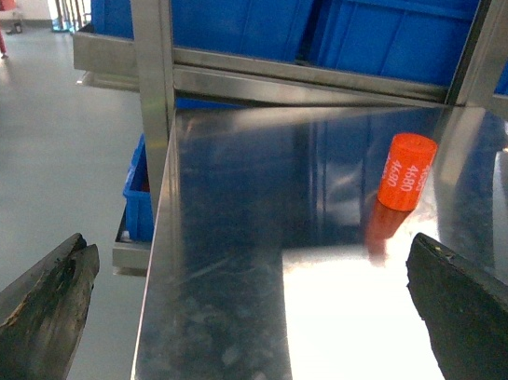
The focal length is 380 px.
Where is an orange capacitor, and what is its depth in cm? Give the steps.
Position in the image: (413, 151)
Endpoints: (393, 209), (418, 134)
Size in the image = √((418 - 393)² + (209 - 134)²) = 79 px
Actual size ≈ 9.2 cm
Depth = focal length × actual size / size in the image = 380 × 9.2 / 79 = 44.3 cm
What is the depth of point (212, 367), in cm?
28.0
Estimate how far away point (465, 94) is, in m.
0.732
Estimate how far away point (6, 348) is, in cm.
6.7
